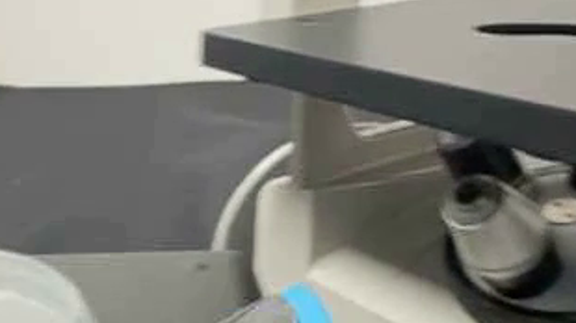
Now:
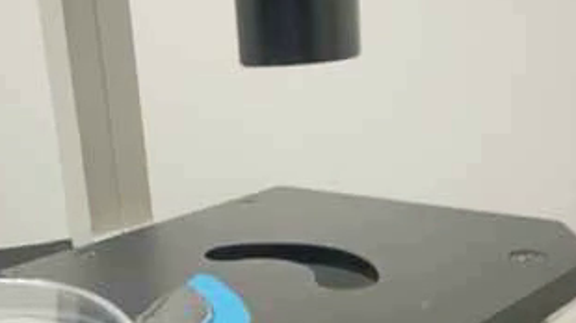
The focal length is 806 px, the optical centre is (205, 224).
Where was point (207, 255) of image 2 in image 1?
[477, 29]
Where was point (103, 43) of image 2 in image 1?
out of view
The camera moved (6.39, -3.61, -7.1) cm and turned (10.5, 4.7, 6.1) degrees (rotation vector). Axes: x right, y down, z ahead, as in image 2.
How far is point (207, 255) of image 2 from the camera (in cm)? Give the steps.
Match in image 1: (477, 29)
Lens distortion: small
Without the rotation = (477, 29) rotated by (-10.5, -4.7, -6.1) degrees = (385, 160)
Shift in x = 385 − 207 = 178 px
Pixels from centre = 385 − 205 = 180 px
Depth = (focal length × move right − pixels from centre × move ahead) ÷ shift = (806 × 6.39 − 180 × (-7.1)) ÷ 178 = (5150.34 − (-1278)) ÷ 178 = 6428.34 ÷ 178 = 36.1 cm
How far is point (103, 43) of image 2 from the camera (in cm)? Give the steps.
Match in image 1: out of view, so can't triangulate
Estimated depth ≈ 42.0 cm
